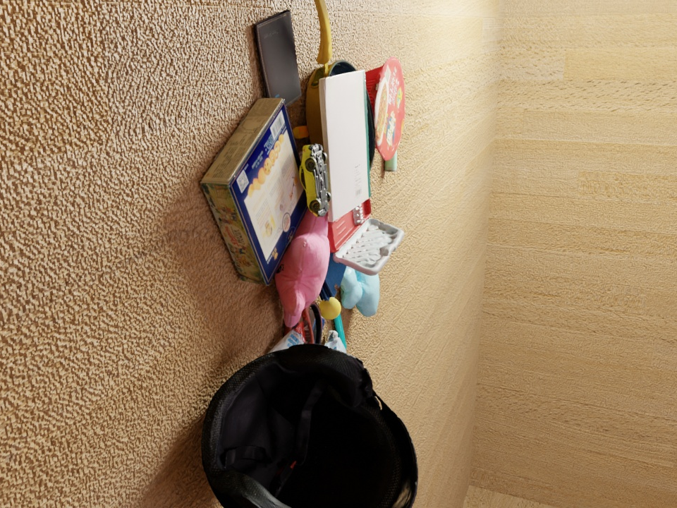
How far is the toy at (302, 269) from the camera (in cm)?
96.8
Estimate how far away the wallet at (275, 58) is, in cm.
89.7
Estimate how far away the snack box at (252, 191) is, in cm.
86.8
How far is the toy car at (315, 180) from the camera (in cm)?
92.2
